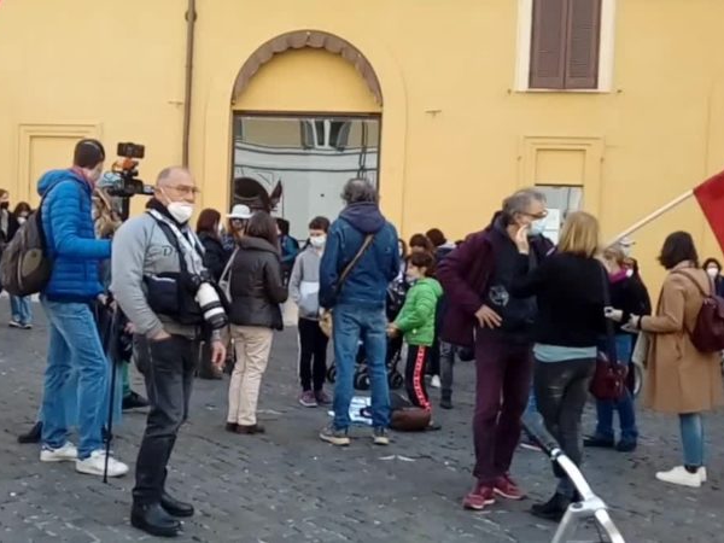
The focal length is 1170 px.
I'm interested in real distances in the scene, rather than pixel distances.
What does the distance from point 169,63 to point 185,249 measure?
41.0ft

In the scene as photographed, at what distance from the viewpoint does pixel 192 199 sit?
6.10 m

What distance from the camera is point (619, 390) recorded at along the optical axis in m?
7.35

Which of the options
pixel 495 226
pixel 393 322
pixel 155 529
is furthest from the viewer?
pixel 393 322

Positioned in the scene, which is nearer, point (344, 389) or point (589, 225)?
point (589, 225)

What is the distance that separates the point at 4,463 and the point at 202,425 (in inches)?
76.0

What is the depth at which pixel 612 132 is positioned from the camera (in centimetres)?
1727

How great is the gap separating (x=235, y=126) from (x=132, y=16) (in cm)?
230

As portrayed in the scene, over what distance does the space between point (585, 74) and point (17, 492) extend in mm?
12693

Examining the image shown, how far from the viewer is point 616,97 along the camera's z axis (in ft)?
56.6

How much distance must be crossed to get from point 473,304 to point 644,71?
11.3 meters

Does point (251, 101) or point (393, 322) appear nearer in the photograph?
point (393, 322)

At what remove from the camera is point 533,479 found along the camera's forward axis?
25.3ft

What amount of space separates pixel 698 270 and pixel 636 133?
9623 millimetres

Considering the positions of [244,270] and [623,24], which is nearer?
[244,270]

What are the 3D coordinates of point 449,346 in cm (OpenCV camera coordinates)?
(79, 68, 1060)

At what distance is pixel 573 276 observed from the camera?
6.59 m

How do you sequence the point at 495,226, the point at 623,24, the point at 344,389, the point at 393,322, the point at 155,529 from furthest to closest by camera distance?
the point at 623,24
the point at 393,322
the point at 344,389
the point at 495,226
the point at 155,529

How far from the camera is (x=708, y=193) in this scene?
6.40 meters

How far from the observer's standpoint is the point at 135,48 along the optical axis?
1792 centimetres

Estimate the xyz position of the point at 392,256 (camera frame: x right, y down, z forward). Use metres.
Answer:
(0.22, -0.11, 8.52)

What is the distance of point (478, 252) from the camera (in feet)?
22.9

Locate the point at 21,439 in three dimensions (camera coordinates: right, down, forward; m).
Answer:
(-2.28, 1.13, 7.77)
